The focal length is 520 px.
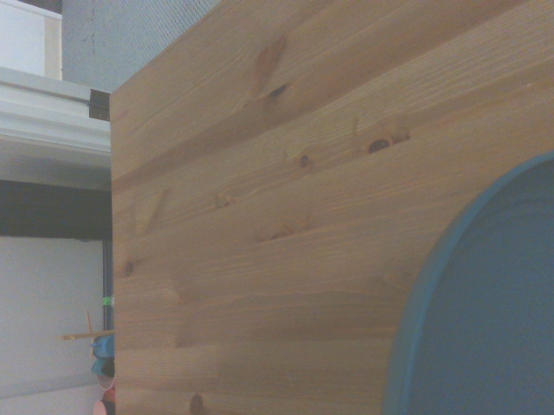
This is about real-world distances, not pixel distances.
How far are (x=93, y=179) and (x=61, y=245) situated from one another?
283 mm

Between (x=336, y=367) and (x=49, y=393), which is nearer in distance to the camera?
(x=336, y=367)

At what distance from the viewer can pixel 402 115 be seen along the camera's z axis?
15.26 inches

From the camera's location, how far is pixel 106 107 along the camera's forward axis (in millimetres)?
1826

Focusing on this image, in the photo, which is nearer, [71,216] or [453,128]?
[453,128]

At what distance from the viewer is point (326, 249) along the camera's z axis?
43.1 cm

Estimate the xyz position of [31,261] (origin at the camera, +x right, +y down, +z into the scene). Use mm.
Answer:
(-892, 176, 1940)

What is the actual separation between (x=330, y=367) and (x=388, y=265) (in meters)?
0.099

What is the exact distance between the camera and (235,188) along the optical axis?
53.1cm

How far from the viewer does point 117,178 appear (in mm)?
727

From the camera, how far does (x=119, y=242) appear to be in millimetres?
708

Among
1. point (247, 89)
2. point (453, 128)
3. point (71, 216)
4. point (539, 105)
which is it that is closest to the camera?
point (539, 105)

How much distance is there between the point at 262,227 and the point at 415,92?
0.189 m

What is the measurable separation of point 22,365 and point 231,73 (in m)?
1.686

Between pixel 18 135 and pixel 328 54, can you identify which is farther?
pixel 18 135

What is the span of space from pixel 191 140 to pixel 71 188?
4.645 ft

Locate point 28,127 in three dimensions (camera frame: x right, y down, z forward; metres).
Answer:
(-0.761, -0.267, 1.633)

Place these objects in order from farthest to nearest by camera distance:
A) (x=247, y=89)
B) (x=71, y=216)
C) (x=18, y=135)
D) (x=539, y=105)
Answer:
1. (x=71, y=216)
2. (x=18, y=135)
3. (x=247, y=89)
4. (x=539, y=105)

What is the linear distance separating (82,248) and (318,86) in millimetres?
1833

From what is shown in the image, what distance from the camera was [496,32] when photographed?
0.340m

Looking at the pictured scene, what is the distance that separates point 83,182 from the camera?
2.044 metres

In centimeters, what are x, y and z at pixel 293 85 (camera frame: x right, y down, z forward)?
(1.8, -11.7, 47.7)

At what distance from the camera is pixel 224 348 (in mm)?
523
